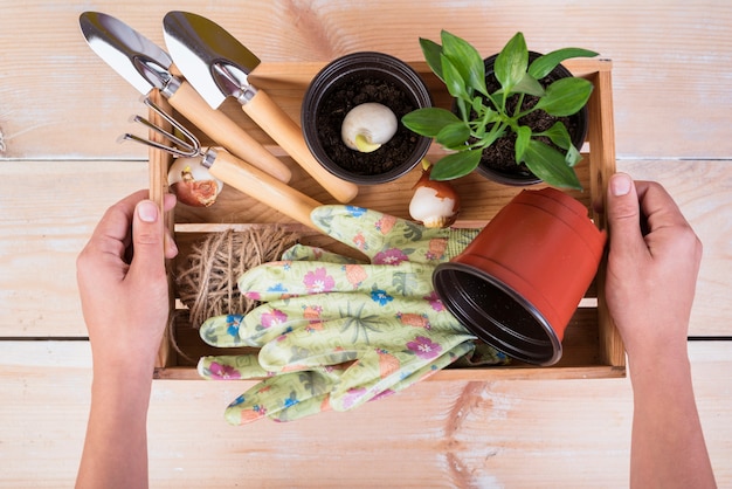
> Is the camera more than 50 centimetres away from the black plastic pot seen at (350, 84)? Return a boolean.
true
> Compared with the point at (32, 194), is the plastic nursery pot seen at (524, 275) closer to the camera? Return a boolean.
true
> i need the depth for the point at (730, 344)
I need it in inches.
37.1
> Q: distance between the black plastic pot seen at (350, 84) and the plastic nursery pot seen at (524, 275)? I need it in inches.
8.6
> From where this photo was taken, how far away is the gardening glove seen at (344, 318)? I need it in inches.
32.2
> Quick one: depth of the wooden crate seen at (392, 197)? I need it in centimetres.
85.6
